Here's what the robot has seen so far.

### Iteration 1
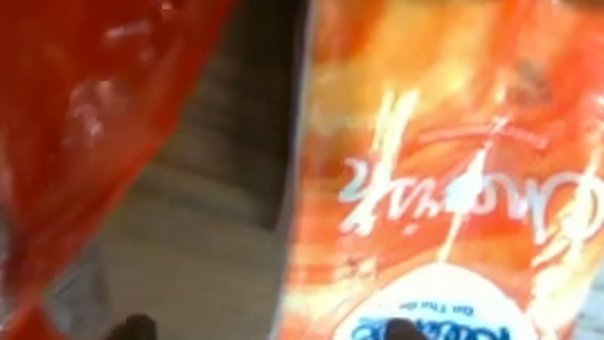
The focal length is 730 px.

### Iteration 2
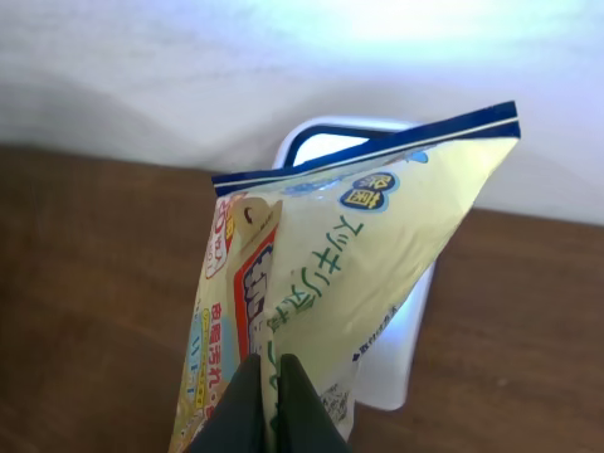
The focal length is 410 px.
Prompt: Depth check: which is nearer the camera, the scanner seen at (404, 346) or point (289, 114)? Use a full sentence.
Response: In this photo, of the scanner seen at (404, 346) and point (289, 114), the one closer to the camera is the scanner seen at (404, 346).

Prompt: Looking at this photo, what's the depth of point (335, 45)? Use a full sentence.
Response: The estimated depth of point (335, 45) from the camera is 22.4 cm.

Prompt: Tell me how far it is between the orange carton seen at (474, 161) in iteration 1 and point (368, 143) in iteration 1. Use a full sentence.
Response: The orange carton seen at (474, 161) in iteration 1 and point (368, 143) in iteration 1 are 1.5 cm apart.

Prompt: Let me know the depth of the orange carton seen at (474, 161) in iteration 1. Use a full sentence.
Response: From the lens, the orange carton seen at (474, 161) in iteration 1 is about 10.2 cm away.

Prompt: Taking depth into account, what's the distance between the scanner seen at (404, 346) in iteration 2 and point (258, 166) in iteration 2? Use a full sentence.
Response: A straight line from the scanner seen at (404, 346) in iteration 2 to point (258, 166) in iteration 2 would be 19.5 cm long.

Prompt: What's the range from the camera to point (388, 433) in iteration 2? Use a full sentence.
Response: The distance from the camera to point (388, 433) in iteration 2 is 20.3 cm.

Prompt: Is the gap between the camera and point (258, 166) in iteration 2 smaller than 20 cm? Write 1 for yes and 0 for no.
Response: 0

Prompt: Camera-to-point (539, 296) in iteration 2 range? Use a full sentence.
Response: As far as I can tell, point (539, 296) in iteration 2 is 23.0 cm from the camera.

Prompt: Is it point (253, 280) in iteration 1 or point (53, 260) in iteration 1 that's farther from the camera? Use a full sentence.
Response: Between point (253, 280) in iteration 1 and point (53, 260) in iteration 1, the object deeper in the scene is point (253, 280) in iteration 1.

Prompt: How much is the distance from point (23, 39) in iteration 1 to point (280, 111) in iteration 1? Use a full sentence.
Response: The Euclidean distance from point (23, 39) in iteration 1 to point (280, 111) in iteration 1 measures 5.9 cm.

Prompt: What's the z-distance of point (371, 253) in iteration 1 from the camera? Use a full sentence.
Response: The camera is separated from point (371, 253) in iteration 1 by 11.1 cm.

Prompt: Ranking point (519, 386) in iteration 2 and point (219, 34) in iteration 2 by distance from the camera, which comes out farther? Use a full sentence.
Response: Of the two, point (519, 386) in iteration 2 and point (219, 34) in iteration 2, the farther is point (219, 34) in iteration 2.

